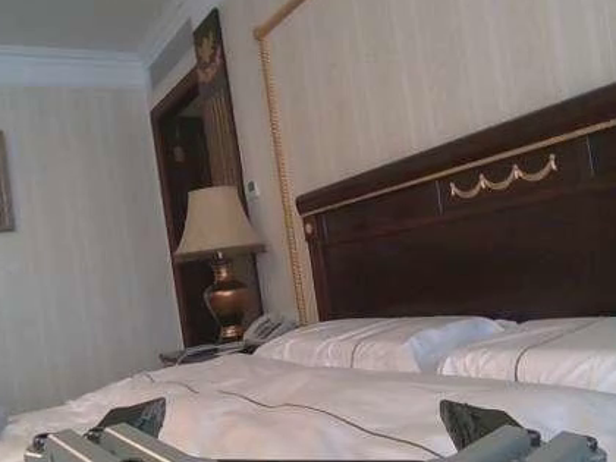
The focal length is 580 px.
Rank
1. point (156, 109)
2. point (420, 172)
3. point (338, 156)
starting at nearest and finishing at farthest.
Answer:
point (420, 172) → point (338, 156) → point (156, 109)

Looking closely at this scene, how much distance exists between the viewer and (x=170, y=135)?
3.847 meters

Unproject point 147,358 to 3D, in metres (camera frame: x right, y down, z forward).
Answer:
(-1.055, 0.836, 3.645)

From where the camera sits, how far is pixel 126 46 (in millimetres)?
3762

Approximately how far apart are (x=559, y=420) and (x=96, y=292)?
3322mm

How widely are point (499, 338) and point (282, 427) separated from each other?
650mm

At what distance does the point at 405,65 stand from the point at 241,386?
1.222m

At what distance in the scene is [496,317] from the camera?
1.644 metres

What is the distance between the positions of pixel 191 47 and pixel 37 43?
1.013 m

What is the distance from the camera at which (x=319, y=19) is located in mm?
2282

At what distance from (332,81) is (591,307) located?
126.8 centimetres

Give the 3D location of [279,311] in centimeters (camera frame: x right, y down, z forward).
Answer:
(-14.0, 38.5, 270.2)

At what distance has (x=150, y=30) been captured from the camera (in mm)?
3586

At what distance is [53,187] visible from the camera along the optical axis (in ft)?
11.469

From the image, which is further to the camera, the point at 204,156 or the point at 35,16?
the point at 204,156

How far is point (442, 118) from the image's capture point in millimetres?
1804

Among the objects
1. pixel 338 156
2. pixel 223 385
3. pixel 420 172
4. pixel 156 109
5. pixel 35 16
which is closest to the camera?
pixel 223 385

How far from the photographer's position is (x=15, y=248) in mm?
3314

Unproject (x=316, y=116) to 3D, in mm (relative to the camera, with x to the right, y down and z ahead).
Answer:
(27, -455, 2347)

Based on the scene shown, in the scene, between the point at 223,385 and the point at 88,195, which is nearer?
the point at 223,385

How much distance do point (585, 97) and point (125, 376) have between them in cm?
308.5

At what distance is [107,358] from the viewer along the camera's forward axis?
11.507ft
